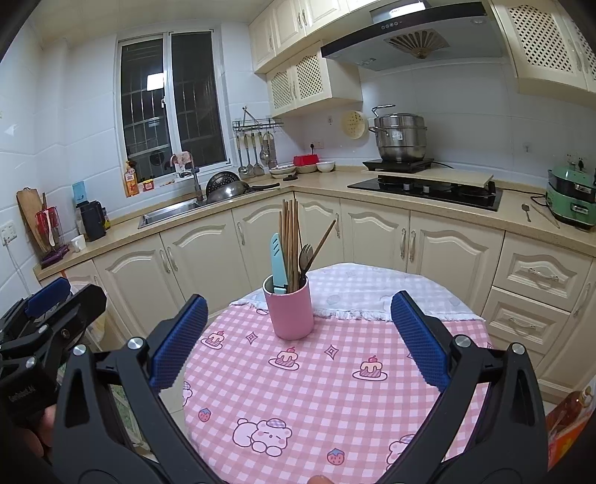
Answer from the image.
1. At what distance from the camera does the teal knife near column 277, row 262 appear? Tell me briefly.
Around 16.7 in.
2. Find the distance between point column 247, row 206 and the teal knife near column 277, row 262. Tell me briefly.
Close to 37.3 in.
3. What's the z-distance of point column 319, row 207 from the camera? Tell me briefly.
52.0 in or so.
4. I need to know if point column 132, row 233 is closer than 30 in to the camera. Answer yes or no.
no
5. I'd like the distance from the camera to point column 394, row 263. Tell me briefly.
Maybe 39.2 in.
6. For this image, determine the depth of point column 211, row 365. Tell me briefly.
Looks like 13.5 in.
